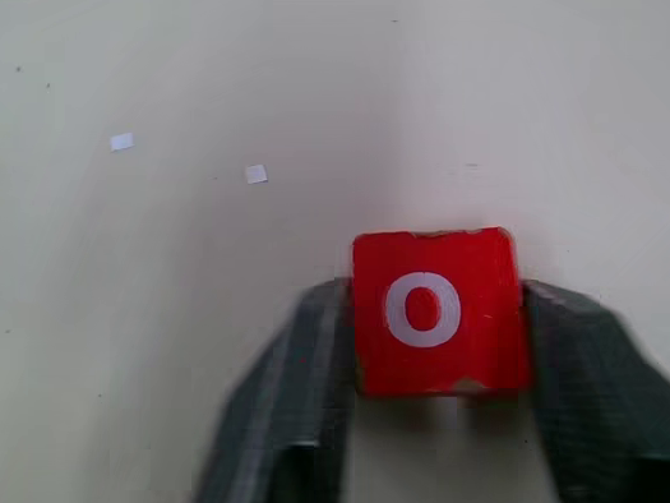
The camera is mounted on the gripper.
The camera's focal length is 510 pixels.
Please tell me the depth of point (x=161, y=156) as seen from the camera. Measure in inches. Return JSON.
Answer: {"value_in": 5}
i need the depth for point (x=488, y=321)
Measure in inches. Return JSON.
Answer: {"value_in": 4}
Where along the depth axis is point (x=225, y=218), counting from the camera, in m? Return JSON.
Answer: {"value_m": 0.11}
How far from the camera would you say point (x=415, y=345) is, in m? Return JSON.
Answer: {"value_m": 0.09}
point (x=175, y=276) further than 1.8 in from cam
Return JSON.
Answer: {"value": true}
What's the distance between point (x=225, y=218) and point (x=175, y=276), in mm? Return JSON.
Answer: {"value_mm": 16}
